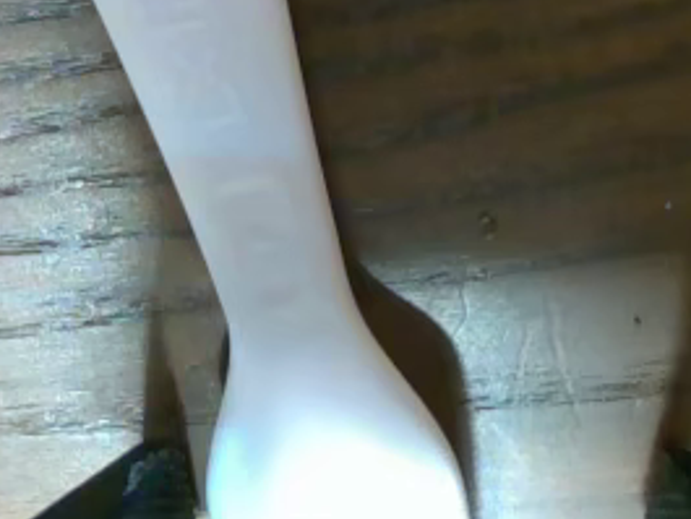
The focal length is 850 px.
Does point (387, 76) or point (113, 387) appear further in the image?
point (113, 387)

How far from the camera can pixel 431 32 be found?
70 millimetres

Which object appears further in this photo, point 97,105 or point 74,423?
point 74,423

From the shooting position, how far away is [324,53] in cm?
7.2

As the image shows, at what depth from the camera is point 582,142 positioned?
0.244ft

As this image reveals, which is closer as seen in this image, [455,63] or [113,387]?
[455,63]

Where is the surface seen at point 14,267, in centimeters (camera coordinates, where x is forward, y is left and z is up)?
(8.6, 3.2, -0.1)

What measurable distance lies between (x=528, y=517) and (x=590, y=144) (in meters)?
0.048

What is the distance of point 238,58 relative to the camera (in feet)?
0.227

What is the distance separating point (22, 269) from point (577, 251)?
5.5 cm

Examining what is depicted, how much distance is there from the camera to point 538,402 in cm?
9.0

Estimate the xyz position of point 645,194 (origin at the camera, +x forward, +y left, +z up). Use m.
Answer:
(0.077, -0.028, 0.006)

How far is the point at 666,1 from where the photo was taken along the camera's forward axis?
67 millimetres

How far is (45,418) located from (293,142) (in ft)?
0.150

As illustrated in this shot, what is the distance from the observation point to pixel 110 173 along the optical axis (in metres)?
0.080

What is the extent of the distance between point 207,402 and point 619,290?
0.148ft

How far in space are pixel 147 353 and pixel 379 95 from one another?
38mm

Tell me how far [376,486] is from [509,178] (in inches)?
1.30

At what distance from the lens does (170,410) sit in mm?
95

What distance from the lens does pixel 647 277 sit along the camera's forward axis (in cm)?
8.1

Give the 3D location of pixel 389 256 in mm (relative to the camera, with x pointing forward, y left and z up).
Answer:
(82, -4, 0)
